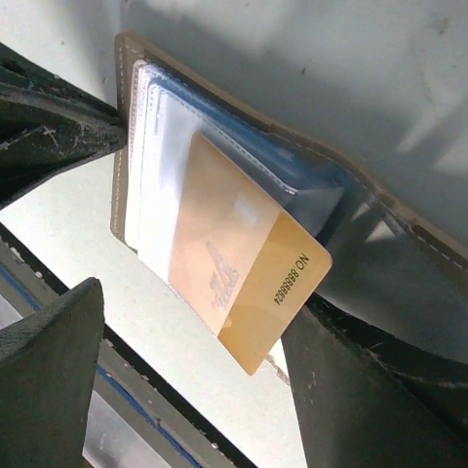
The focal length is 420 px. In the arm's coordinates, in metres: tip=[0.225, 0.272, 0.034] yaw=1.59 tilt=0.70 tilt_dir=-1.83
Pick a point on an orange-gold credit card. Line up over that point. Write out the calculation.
Orange-gold credit card: at (250, 265)
Spot straight below the gripper: (199, 275)
Gap right in the picture: about 0.021 m
Gap up in the picture: about 0.020 m
Picture right, in the arm's axes = (cos(yaw), sin(yaw)) = (cos(1.59), sin(1.59)) = (-0.019, 1.000)
Picture up, in the arm's axes = (-sin(yaw), cos(yaw)) = (-1.000, -0.019)
Move = gap right * picture right + gap up * picture up = 0.021 * (-0.019, 1.000) + 0.020 * (-1.000, -0.019) = (-0.020, 0.021) m
New position = tip + move = (0.225, 0.272) + (-0.020, 0.021) = (0.205, 0.293) m
Length of the move = sqrt((-0.020)^2 + 0.021^2) = 0.029 m
Already lined up (within 0.02 m)? 0.029 >= 0.02, so no
